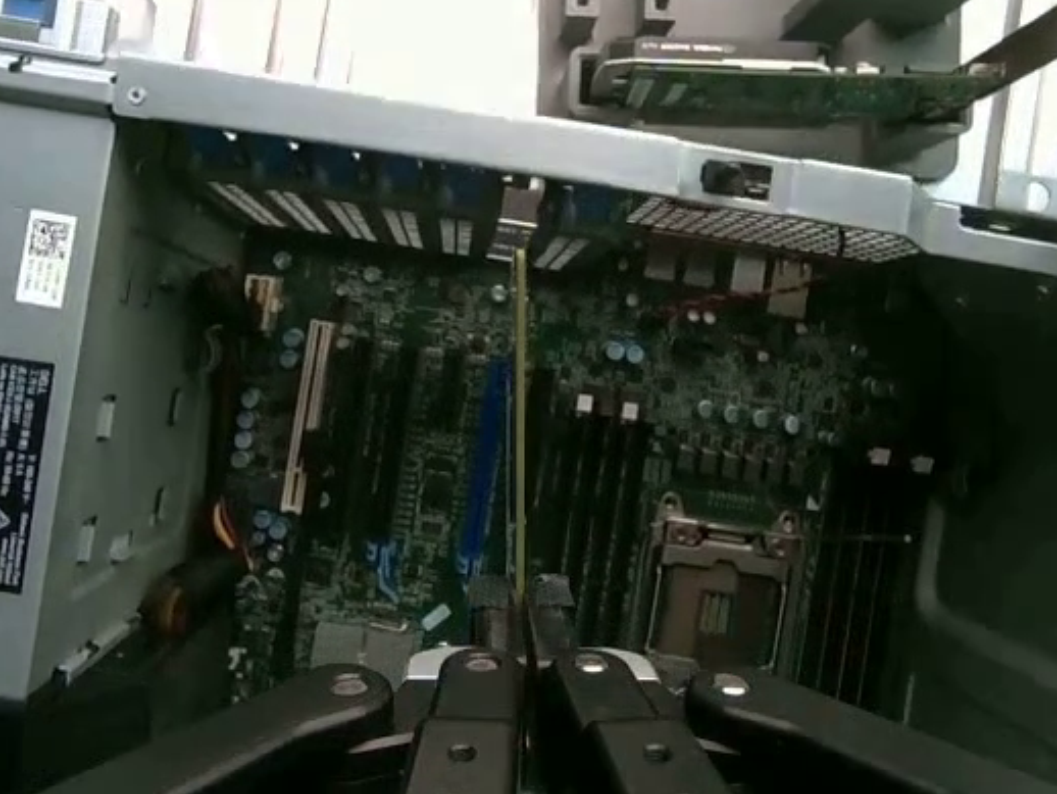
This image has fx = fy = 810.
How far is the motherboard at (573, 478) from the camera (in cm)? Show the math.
Real size ≈ 27.4 cm
Opposite edges: (232, 466), (829, 487)
Size in pixels = √((829 - 232)² + (487 - 466)²) = 597 px
Distance = focal length · real size / size in pixels = 810 · 27.4 / 597 = 37.2 cm
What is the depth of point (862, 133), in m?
0.38
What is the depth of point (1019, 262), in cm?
24.0
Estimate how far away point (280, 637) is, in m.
0.36
